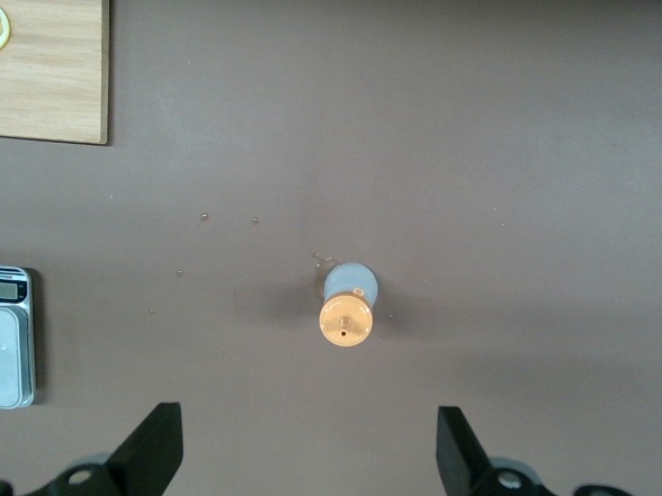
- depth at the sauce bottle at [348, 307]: 42.7 centimeters
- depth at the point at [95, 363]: 62.8 centimeters
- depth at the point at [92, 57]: 56.0 centimeters
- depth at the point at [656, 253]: 55.2 centimeters
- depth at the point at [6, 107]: 57.6 centimeters
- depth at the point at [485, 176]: 55.6 centimeters
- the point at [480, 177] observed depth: 55.7 centimeters
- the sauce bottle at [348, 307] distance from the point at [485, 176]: 27.0 centimeters
